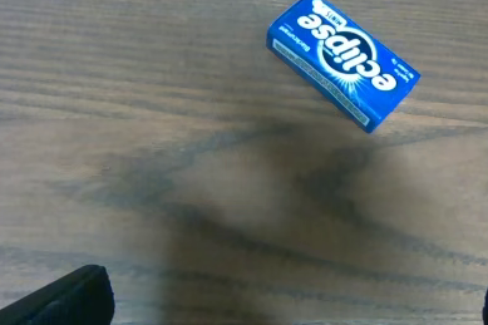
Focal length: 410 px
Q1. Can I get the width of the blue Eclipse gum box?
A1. About 3.9 centimetres across.

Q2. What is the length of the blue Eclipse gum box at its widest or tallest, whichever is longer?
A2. Maybe 7.7 centimetres.

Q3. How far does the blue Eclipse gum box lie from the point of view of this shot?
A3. The depth is 20.8 centimetres.

